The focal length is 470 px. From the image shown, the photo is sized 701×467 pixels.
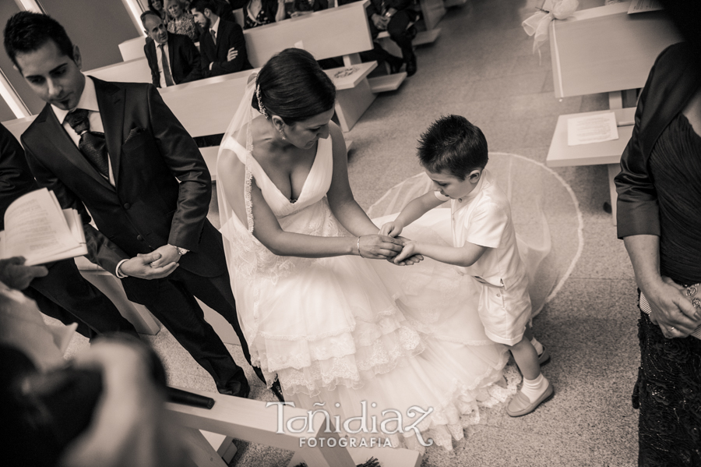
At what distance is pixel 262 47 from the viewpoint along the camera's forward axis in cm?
527

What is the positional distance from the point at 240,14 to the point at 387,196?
4.97m

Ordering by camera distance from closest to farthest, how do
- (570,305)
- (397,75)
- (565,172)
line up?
(570,305) < (565,172) < (397,75)

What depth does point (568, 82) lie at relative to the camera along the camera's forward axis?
279 centimetres

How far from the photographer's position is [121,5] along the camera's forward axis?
320 inches

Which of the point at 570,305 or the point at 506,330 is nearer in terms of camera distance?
the point at 506,330

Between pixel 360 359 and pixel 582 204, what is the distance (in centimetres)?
173

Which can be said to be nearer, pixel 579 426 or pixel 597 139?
pixel 579 426

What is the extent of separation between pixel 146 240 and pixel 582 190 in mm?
2362

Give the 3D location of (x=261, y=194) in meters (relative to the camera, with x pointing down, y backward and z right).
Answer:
(-0.13, -1.56, -0.29)

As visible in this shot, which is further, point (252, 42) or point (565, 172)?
point (252, 42)

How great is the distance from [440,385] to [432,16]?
20.9 feet

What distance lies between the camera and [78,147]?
5.06ft

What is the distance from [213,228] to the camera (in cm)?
192

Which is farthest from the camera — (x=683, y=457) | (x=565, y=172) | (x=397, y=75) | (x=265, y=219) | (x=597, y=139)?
(x=397, y=75)

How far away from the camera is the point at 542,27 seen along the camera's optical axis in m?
2.68

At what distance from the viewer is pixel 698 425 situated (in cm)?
111

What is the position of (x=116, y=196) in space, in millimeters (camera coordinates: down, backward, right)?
(-125, -1589, -783)

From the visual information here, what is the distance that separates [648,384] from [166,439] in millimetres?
1258

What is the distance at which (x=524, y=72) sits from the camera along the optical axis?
4.46 m

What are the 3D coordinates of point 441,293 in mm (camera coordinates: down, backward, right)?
(229, -1812, 346)

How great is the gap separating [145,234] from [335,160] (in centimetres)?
73

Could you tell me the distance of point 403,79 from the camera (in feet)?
16.9
